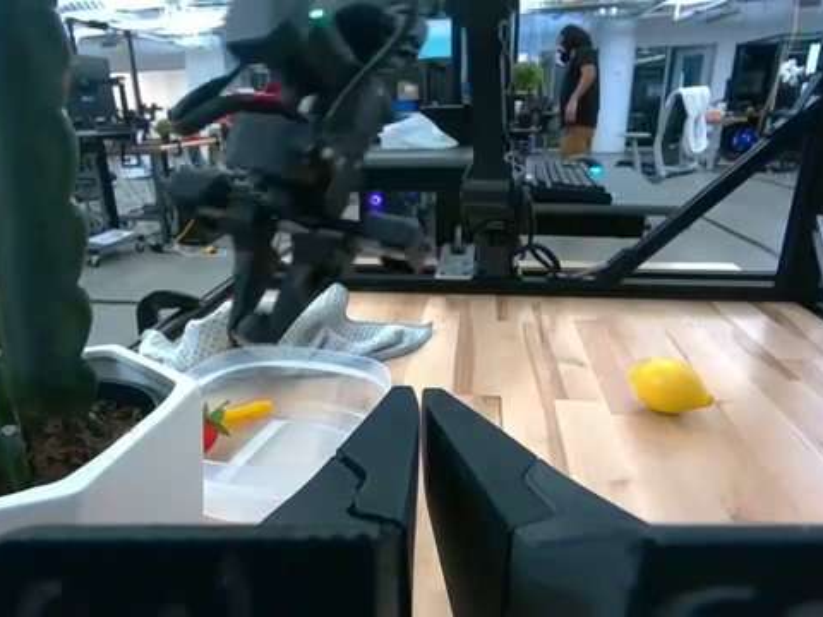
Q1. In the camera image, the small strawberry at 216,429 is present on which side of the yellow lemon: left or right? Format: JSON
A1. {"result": "left"}

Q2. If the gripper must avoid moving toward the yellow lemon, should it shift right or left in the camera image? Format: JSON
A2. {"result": "left"}

